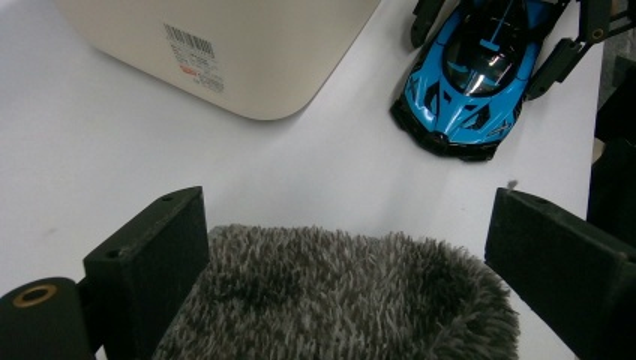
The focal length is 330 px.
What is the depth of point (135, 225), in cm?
7.1
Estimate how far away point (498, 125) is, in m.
0.185
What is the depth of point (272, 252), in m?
0.124
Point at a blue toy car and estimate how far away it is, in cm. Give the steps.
Position in the image: (456, 108)
Edge pixels: (425, 43), (522, 94)
Size in pixels = √((522 - 425)² + (94 - 43)²) = 110 px
True size ≈ 6.6 cm
Depth = focal length · true size / size in pixels = 330 · 6.6 / 110 = 19.8 cm
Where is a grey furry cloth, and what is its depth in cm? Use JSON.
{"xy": [308, 293], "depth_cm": 11.5}
